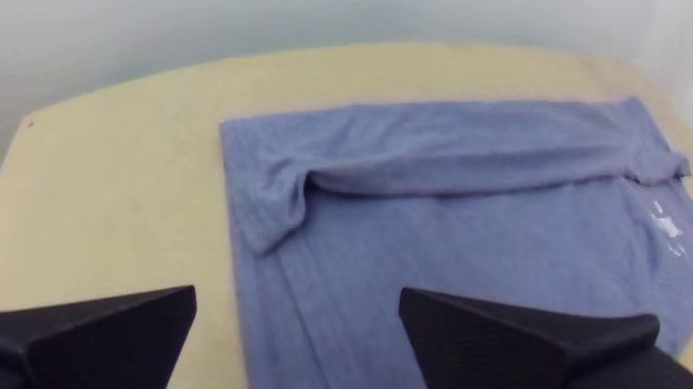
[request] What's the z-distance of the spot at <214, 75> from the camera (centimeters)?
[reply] 34.7 centimeters
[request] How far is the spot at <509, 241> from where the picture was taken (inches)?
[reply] 9.3 inches
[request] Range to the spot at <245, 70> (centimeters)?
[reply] 35.6 centimeters
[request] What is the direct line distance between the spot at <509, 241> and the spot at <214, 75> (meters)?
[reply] 0.328 meters
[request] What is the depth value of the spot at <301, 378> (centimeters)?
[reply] 16.9 centimeters
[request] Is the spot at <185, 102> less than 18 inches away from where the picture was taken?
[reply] yes
